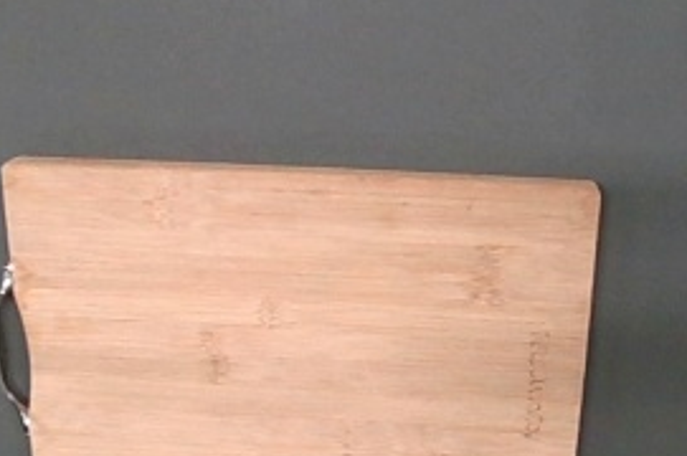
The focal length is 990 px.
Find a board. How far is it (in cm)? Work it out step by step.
Location: (285, 355)
Endpoints: (28, 346), (585, 372)
Apparent size = sqrt((585 - 28)**2 + (372 - 346)**2) = 558 px
Physical size ~ 32.6 cm
Depth = focal length * physical size / apparent size = 990 * 32.6 / 558 = 57.8 cm
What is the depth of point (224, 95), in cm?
53.7
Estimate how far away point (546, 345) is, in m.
0.554
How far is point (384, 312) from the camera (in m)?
0.555
